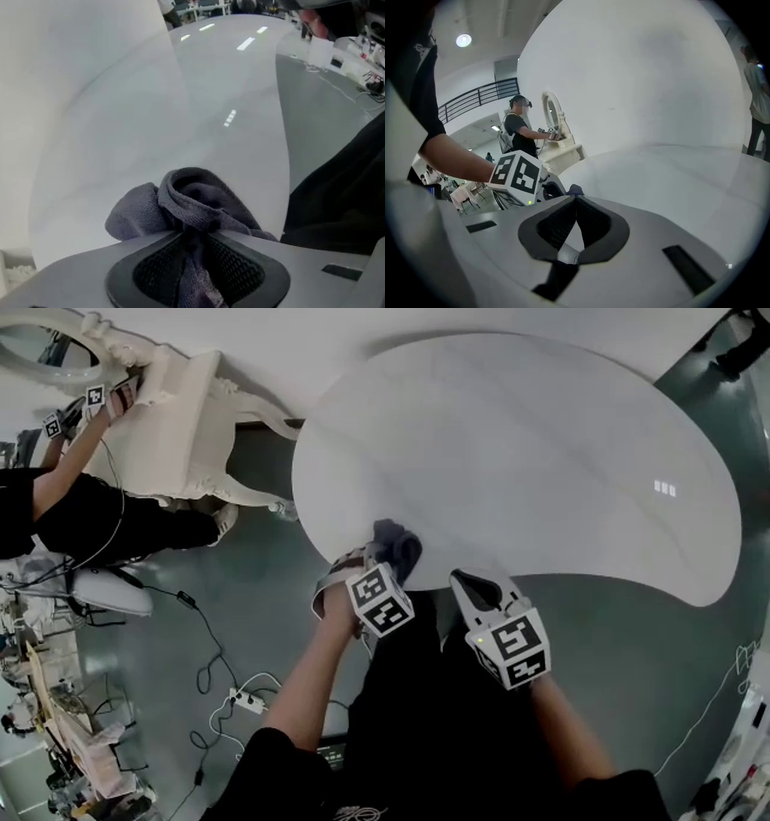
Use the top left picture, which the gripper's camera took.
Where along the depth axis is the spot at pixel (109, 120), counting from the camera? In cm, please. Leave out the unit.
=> 21.3
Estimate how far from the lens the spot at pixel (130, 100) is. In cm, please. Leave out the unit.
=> 22.9
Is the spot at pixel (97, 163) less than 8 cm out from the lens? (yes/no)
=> no
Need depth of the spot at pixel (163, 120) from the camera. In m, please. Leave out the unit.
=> 0.192
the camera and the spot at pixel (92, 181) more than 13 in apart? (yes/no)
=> no
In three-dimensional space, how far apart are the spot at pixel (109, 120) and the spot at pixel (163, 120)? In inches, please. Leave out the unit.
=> 4.2
